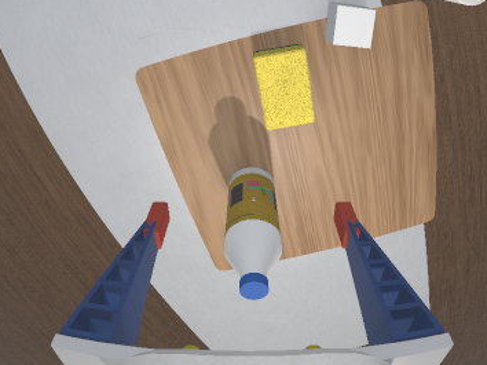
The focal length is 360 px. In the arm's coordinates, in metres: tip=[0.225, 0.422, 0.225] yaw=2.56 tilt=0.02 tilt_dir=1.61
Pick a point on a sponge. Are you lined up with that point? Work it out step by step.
Sponge: pixel (284, 86)
Where the gripper would land: (249, 67)
Gap right in the image ≈ 0.041 m
Gap up in the image ≈ -0.014 m
Image right, in the arm's axes = (cos(yaw), sin(yaw)) = (cos(2.56), sin(2.56)) = (-0.836, 0.549)
Image up, in the arm's axes = (-sin(yaw), cos(yaw)) = (-0.549, -0.836)
Move = gap right × image right + gap up × image up = 0.041 × (-0.836, 0.549) + (-0.014) × (-0.549, -0.836) = (-0.027, 0.034) m
New position = tip + move = (0.225, 0.422) + (-0.027, 0.034) = (0.198, 0.456) m
Distance to move = √((-0.027)² + 0.034²) = 0.043 m
Lined up (within 0.02 m)? 0.043 ≥ 0.02, so no
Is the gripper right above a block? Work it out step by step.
Block: pixel (350, 25)
Where the gripper would land: (249, 67)
Gap right in the image ≈ 0.112 m
Gap up in the image ≈ 0.063 m
Image right, in the arm's axes = (cos(yaw), sin(yaw)) = (cos(2.56), sin(2.56)) = (-0.836, 0.549)
Image up, in the arm's axes = (-sin(yaw), cos(yaw)) = (-0.549, -0.836)
Move = gap right × image right + gap up × image up = 0.112 × (-0.836, 0.549) + 0.063 × (-0.549, -0.836) = (-0.128, 0.009) m
New position = tip + move = (0.225, 0.422) + (-0.128, 0.009) = (0.097, 0.431) m
Distance to move = √((-0.128)² + 0.009²) = 0.128 m
Lined up (within 0.02 m)? 0.128 ≥ 0.02, so no
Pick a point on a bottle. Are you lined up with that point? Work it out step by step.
Bottle: pixel (252, 230)
Where the gripper would land: (249, 67)
Gap right in the image ≈ 0.003 m
Gap up in the image ≈ -0.144 m
Image right, in the arm's axes = (cos(yaw), sin(yaw)) = (cos(2.56), sin(2.56)) = (-0.836, 0.549)
Image up, in the arm's axes = (-sin(yaw), cos(yaw)) = (-0.549, -0.836)
Move = gap right × image right + gap up × image up = 0.003 × (-0.836, 0.549) + (-0.144) × (-0.549, -0.836) = (0.077, 0.122) m
New position = tip + move = (0.225, 0.422) + (0.077, 0.122) = (0.302, 0.544) m
Distance to move = √(0.077² + 0.122²) = 0.144 m
Lined up (within 0.02 m)? 0.144 ≥ 0.02, so no
